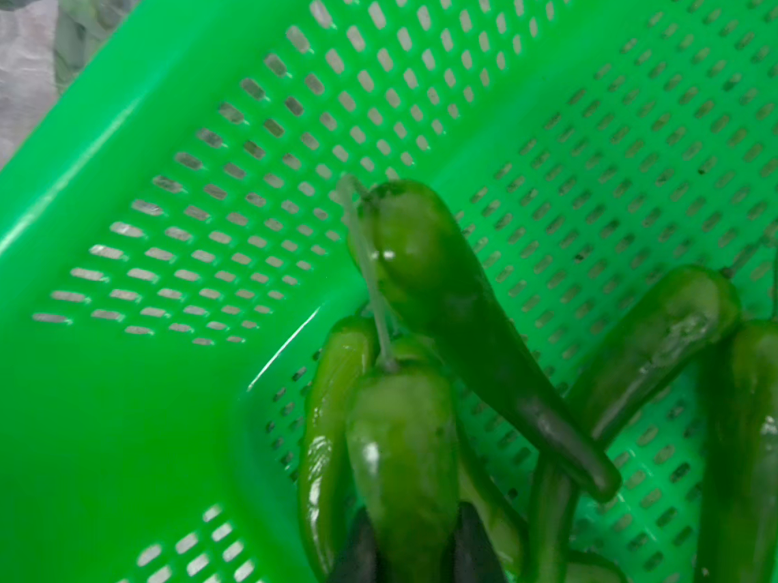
1. Suppose someone stood far beyond both objects, looking straight back toward the camera. Which would be nearer to them, the curved small green pepper seen at (408, 443) or the slim pepper seen at (594, 577)?
The slim pepper
2. Using top-left origin pixel coordinates, which of the slim pepper seen at (594, 577) or the thicker pepper seen at (349, 352) has the maximum vertical coordinate?
The slim pepper
3. Suppose the thicker pepper seen at (349, 352) is to be moved into the slim pepper seen at (594, 577)'s column of the photo. Is the needed shift toward the left?
No
4. When the slim pepper seen at (594, 577) is pulled away from the thicker pepper seen at (349, 352), which side of the slim pepper seen at (594, 577) goes last, right or left?
Left
5. A helper must lay a rope straight from the camera to one object. Which requires the longest rope, the slim pepper seen at (594, 577) or the curved small green pepper seen at (408, 443)?
The slim pepper
6. For a loop over y counting up from 0 in top-left-origin pixel coordinates, which is reached first, the curved small green pepper seen at (408, 443) or the slim pepper seen at (594, 577)?
The curved small green pepper
